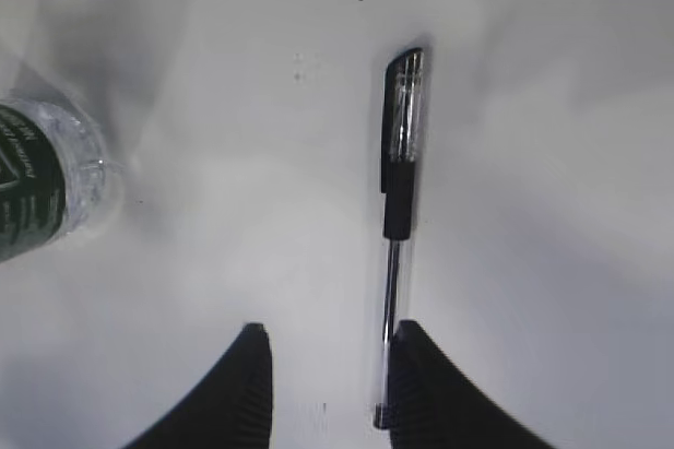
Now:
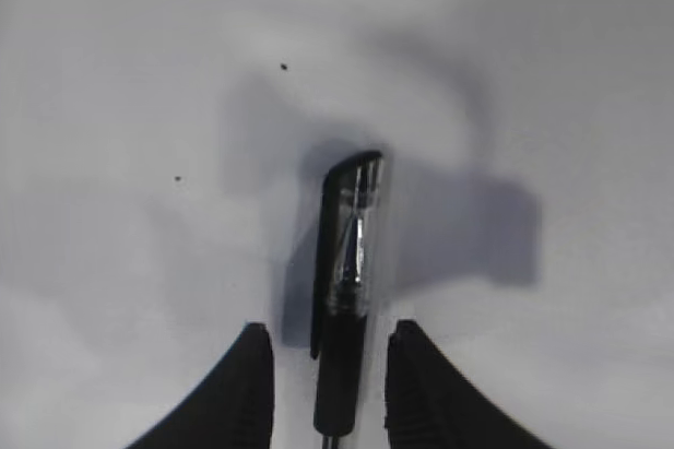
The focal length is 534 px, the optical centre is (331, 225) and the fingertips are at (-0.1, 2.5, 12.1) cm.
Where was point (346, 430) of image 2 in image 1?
[405, 237]
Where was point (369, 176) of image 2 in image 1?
[414, 64]
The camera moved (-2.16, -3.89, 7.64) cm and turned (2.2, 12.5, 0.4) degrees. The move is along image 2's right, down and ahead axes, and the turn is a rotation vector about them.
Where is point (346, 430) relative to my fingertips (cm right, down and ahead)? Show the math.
Same point in image 1: (405, 237)
Lens distortion: small
With the camera's turn undone = (405, 237) rotated by (-2.2, -12.5, -0.4) degrees = (288, 257)
Disparity in y = 257 - 430 = -173 px
Pixels from centre = 257 - 225 = 32 px
Depth = (focal length * move down - pixels from centre * move ahead) / disparity = (534 * (-3.89) - 32 * 7.64) / (-173) = (-2077.26 - 244.48) / (-173) = -2321.74 / (-173) = 13.4 cm
Right of the camera = (x - centre x) * depth / focal length = (346 - 331) * 13.4 / 534 = 0.4 cm
Down from the camera = (y - centre y) * depth / focal length = (430 - 225) * 13.4 / 534 = 5.1 cm
Offset = (right, down, depth) - fingertips = (0.4, 5.1, 13.4) - (-0.1, 2.5, 12.1) = (0.5, 2.6, 1.3) cm
If I closed now, would that point be between the fingertips? no
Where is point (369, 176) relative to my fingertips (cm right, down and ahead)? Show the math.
Same point in image 1: (414, 64)
Lens distortion: small
With the camera's turn undone = (414, 64) rotated by (-2.2, -12.5, -0.4) degrees = (295, 87)
Disparity in y = 87 - 176 = -89 px
Pixels from centre = 87 - 225 = -138 px
Depth = (focal length * move down - pixels from centre * move ahead) / disparity = (534 * (-3.89) - (-138) * 7.64) / (-89) = (-2077.26 - (-1054.32)) / (-89) = -1022.94 / (-89) = 11.5 cm
Right of the camera = (x - centre x) * depth / focal length = (369 - 331) * 11.5 / 534 = 0.8 cm
Down from the camera = (y - centre y) * depth / focal length = (176 - 225) * 11.5 / 534 = -1.1 cm
Offset = (right, down, depth) - fingertips = (0.8, -1.1, 11.5) - (-0.1, 2.5, 12.1) = (0.9, -3.6, -0.6) cm
If I closed now, would that point be between the fingertips? no
